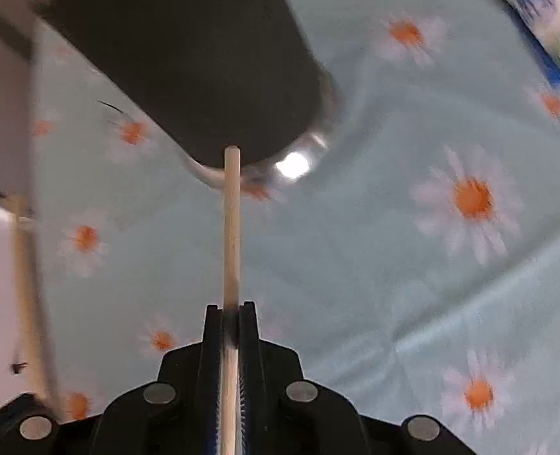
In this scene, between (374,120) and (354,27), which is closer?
(374,120)

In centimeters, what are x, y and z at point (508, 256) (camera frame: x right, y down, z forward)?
(12.5, 1.6, 18.9)

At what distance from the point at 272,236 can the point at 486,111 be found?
0.16 m

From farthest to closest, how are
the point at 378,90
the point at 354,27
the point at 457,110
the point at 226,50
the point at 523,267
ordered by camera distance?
the point at 354,27 → the point at 378,90 → the point at 457,110 → the point at 523,267 → the point at 226,50

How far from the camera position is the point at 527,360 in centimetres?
16.7

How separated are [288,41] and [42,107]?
1.195ft

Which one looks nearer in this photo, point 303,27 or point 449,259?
point 449,259

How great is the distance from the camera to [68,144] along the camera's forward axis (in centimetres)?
34.8

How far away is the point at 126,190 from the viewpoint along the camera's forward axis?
0.30 m

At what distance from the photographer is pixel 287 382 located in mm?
86

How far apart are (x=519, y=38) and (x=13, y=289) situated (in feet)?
6.04

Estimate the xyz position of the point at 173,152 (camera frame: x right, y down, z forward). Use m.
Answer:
(-0.081, -0.058, 0.293)

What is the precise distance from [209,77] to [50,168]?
264mm

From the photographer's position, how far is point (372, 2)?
0.28 meters

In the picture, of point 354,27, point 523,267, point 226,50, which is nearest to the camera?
point 226,50

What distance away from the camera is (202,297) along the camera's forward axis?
242 millimetres

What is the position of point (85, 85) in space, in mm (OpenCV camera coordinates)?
(-211, -158, 376)

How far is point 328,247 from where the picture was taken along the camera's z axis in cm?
22.6

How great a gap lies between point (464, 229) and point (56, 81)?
0.47 m

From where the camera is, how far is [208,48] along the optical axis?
15.9 centimetres

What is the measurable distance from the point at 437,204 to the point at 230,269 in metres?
0.14

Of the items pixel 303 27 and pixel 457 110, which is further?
pixel 303 27

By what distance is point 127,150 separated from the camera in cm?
31.3
